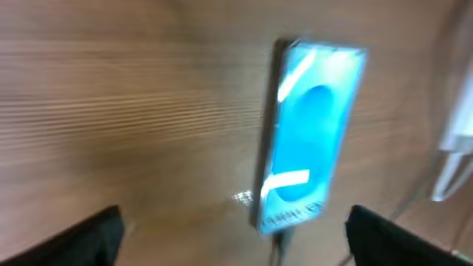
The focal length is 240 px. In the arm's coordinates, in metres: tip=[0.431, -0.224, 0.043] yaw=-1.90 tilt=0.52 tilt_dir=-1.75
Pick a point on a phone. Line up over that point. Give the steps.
Phone: at (318, 69)
Where the gripper would land: (190, 163)
Gap right in the image ≈ 0.084 m
Gap up in the image ≈ 0.049 m
Image right, in the arm's axes = (cos(yaw), sin(yaw)) = (cos(-1.90), sin(-1.90)) = (-0.323, -0.946)
Image up, in the arm's axes = (-sin(yaw), cos(yaw)) = (0.946, -0.323)
Move = gap right × image right + gap up × image up = 0.084 × (-0.323, -0.946) + 0.049 × (0.946, -0.323) = (0.019, -0.095) m
Goal = tip + move = (0.431, -0.224) + (0.019, -0.095) = (0.450, -0.319) m
Length of the move = √(0.019² + (-0.095)²) = 0.097 m
Lined up before the move (within 0.02 m)? 0.097 ≥ 0.02, so no
